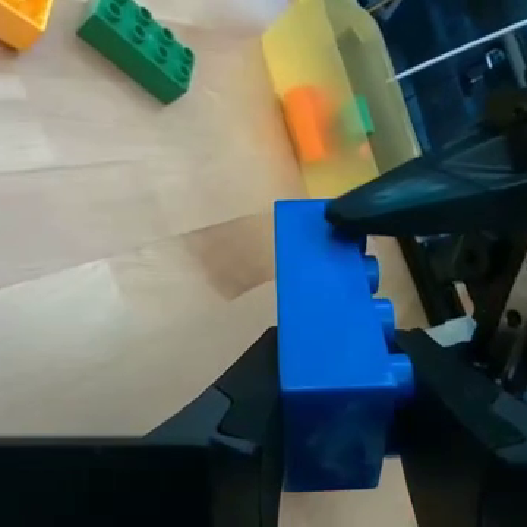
Longest visible extent of the blue block @ 346,381 (centimetres)? Format: JSON
Answer:
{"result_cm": 5.2}
Which is nearer in depth, the blue block @ 346,381 or the green brick @ 122,31? Format: JSON
Answer:
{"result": "blue block"}
Let's figure out how wide the blue block @ 346,381 is. Report lengths in centimetres. Format: JSON
Answer:
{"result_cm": 1.9}
